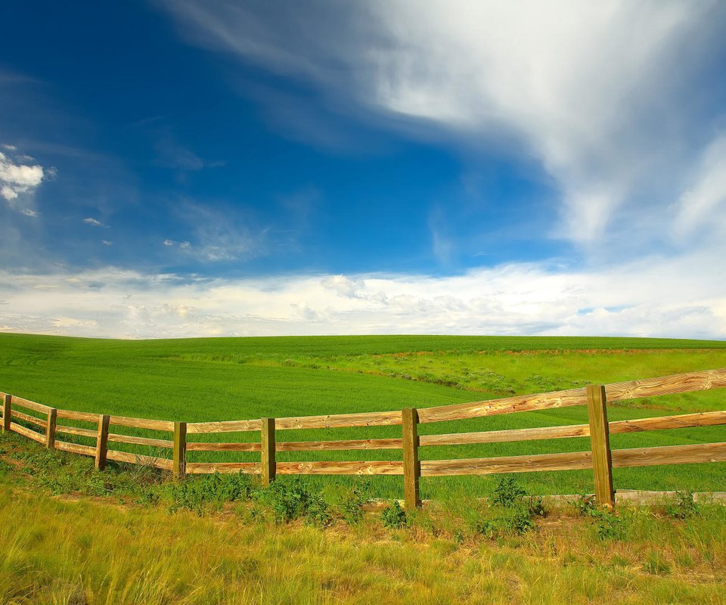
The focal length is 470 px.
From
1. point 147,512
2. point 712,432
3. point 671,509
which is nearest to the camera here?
point 671,509

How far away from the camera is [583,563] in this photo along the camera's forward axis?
4918 mm

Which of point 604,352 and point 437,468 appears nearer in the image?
point 437,468

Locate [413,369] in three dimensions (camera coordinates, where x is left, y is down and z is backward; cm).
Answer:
(-470, 625, -4434)

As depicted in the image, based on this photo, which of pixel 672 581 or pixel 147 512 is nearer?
pixel 672 581

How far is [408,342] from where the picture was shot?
64.6m

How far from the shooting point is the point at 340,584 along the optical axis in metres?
4.22

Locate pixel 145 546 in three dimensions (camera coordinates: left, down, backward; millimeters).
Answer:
(2112, 2369, -4613)

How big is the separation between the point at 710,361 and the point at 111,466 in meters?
55.6

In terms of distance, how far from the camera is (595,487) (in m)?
6.14

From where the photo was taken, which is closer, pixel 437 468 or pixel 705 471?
pixel 437 468

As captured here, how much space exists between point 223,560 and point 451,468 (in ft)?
12.5

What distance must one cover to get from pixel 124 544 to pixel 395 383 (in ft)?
105

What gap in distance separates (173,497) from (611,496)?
6.79 metres

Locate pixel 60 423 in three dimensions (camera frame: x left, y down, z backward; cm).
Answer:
(1058, 421, -1659)

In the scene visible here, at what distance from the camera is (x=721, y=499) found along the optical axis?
552 centimetres

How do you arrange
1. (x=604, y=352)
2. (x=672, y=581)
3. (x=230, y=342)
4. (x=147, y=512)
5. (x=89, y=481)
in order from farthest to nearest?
(x=230, y=342)
(x=604, y=352)
(x=89, y=481)
(x=147, y=512)
(x=672, y=581)

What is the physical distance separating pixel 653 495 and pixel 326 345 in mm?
56808

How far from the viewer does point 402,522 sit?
6.61 meters

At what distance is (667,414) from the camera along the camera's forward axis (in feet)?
104

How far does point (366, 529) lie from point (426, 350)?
49217mm

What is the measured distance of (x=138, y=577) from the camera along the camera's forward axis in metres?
3.73

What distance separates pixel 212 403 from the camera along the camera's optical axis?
23.6 m
